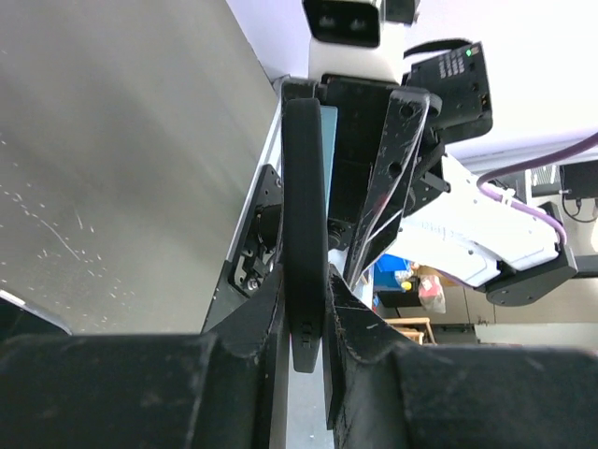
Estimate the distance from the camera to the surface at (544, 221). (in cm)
~41 centimetres.

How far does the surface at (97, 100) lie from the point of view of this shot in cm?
~30 centimetres.

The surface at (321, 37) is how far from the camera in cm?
~22 centimetres.

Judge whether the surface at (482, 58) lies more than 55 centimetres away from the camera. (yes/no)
No.

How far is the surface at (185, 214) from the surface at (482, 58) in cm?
~30 centimetres.

